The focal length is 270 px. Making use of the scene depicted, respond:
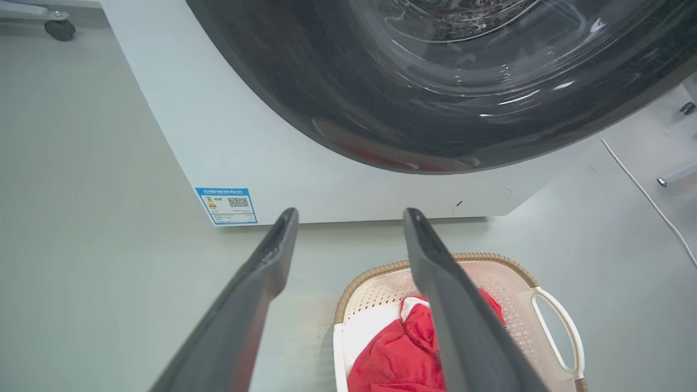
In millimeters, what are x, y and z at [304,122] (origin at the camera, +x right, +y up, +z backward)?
(-43, 80, -251)

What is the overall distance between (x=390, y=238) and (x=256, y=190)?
30.0cm

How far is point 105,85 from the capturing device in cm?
63.4

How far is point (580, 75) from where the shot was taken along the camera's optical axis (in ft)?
0.897

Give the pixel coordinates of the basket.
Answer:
[376, 294]

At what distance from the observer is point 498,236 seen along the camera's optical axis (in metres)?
0.646

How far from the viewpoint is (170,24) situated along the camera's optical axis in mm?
200

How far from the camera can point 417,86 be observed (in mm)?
265

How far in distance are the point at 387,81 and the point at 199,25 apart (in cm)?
16.4

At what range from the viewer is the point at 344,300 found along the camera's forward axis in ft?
1.082

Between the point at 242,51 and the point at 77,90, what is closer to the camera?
the point at 242,51

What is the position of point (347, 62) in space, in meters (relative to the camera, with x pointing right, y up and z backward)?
(-0.002, 0.126, -0.228)

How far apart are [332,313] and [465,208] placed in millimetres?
319

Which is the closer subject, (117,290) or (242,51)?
(242,51)

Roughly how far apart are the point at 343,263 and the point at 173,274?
0.294 meters

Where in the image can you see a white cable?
(658, 210)

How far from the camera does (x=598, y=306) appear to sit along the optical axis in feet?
1.950

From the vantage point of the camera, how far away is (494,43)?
0.888ft

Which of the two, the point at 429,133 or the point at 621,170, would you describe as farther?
the point at 621,170
